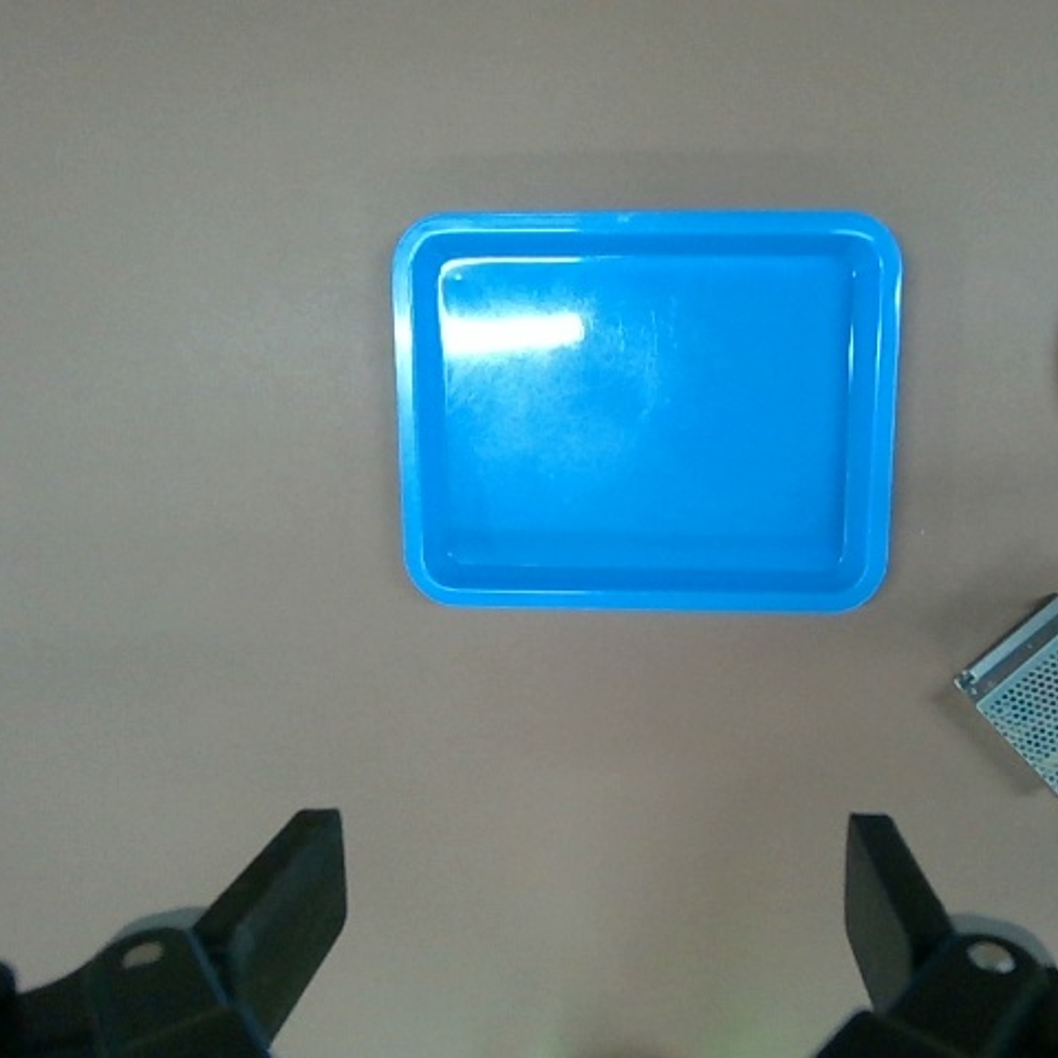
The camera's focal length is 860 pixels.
The true width of the blue tray is 0.33 meters.
Measured from the camera, the blue tray is 0.60 meters away.
